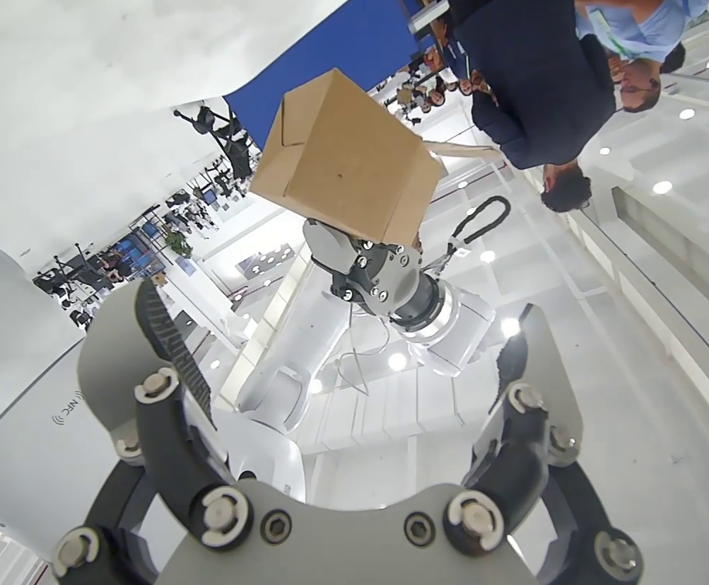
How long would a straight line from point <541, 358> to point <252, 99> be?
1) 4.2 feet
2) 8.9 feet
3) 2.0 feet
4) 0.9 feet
1) 4.2 feet
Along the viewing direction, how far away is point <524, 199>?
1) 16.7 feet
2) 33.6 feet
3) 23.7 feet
3) 23.7 feet
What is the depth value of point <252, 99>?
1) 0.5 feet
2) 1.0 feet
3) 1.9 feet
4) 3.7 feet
4) 3.7 feet
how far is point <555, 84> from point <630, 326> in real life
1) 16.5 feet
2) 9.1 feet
1) 16.5 feet
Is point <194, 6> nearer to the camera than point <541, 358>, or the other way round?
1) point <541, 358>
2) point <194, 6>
1) point <541, 358>
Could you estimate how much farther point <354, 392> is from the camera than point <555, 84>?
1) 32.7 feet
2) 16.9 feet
2) 16.9 feet
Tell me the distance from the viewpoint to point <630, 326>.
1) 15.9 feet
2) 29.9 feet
1) 15.9 feet
